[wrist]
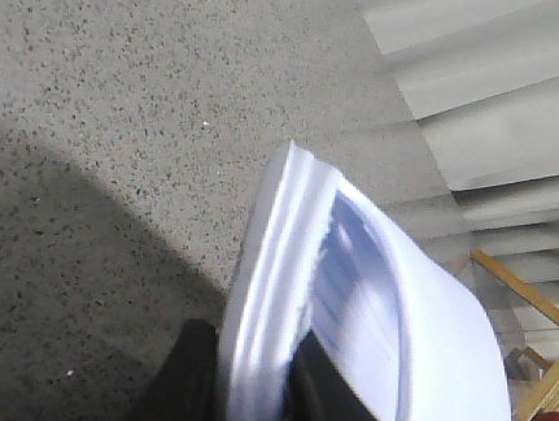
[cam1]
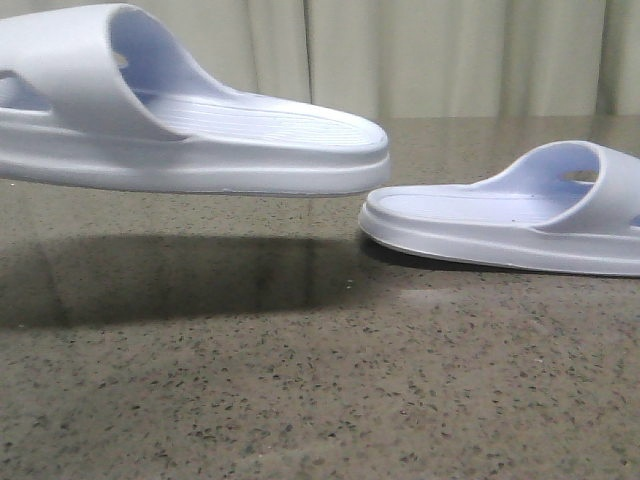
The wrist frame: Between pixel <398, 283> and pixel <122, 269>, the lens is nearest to pixel <398, 283>.
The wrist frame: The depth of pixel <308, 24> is 515 millimeters.
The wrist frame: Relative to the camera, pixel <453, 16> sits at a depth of 675 millimeters.
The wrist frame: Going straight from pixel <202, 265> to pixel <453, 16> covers 478 millimeters.
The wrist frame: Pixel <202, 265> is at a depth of 318 millimeters.
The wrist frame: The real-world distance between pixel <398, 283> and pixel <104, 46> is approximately 189 millimeters.
